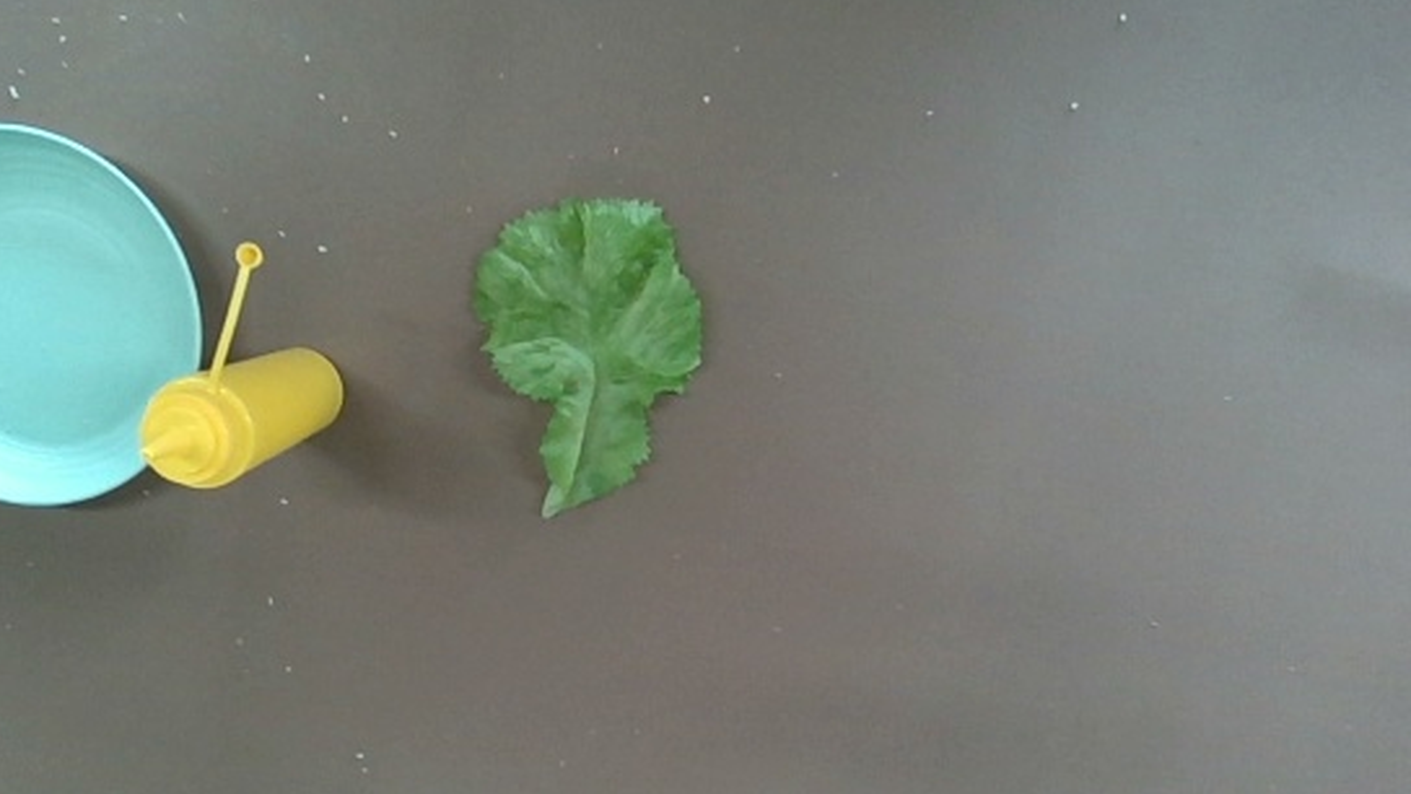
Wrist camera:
If a cursor that belongs on the leaf sat on the yellow squeeze bottle near [221, 421] instead, which way would it be off, right or left?
=> Left
From the camera's view, which side of the yellow squeeze bottle near [221, 421] should I push, right or left, to slide it away from the leaf?
=> Right
Reading the photo as a north-up map, which of the yellow squeeze bottle near [221, 421] or the leaf would you reach first when walking in from its southern edge?
=> The yellow squeeze bottle
Sorting by position in the frame with the highest in the image listed first, which of the leaf or the yellow squeeze bottle near [221, 421] comes first?
=> The leaf
In an unaltered print of this photo, which half, right or left, should you tell a friend to check for the mint-green plate near [14, 286]?
=> Left
Does a rightward nudge carry the mint-green plate near [14, 286] away from the centre or toward the centre of the image?
=> Toward the centre
